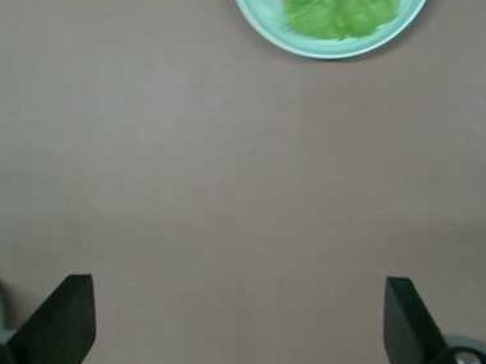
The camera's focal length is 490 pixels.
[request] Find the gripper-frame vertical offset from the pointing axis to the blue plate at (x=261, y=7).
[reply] up by 146 millimetres
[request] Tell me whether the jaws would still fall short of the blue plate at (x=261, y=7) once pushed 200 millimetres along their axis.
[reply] yes
